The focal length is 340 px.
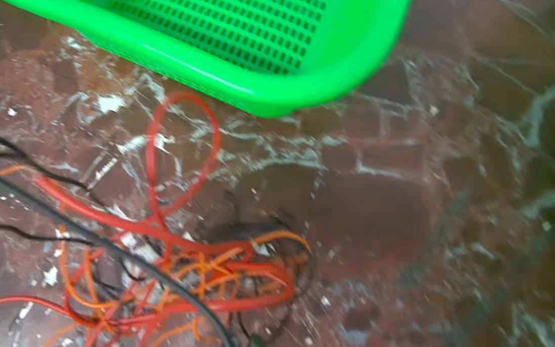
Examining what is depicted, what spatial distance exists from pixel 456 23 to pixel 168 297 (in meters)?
0.304

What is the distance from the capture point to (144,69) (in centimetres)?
26.6

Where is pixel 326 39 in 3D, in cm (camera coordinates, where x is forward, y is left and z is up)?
(28.0, -3.9, 10.2)

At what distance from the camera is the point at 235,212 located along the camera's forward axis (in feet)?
0.791

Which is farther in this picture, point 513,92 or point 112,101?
point 513,92

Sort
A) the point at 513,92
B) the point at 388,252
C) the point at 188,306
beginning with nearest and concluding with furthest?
the point at 188,306 < the point at 388,252 < the point at 513,92

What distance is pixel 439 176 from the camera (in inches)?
10.31

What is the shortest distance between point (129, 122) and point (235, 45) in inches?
4.03

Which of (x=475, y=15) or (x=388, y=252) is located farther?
(x=475, y=15)

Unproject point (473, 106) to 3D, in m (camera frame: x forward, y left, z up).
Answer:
(0.280, -0.148, 0.049)

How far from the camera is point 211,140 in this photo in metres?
0.254

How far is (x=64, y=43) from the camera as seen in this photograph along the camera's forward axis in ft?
0.873

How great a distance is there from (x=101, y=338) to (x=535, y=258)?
28.7 centimetres

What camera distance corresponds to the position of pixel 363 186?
255mm

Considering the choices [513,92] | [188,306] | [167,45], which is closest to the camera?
[167,45]

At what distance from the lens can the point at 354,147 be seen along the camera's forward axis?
26.2 cm

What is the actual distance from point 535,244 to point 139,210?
271 millimetres

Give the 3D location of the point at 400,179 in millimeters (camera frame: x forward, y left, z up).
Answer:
(259, -86, -3)

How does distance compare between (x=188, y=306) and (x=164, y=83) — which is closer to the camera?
(x=188, y=306)

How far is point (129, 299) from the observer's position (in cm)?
21.9

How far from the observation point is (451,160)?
0.266 m

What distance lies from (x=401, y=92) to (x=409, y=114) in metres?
0.019

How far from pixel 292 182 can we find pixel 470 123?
142mm
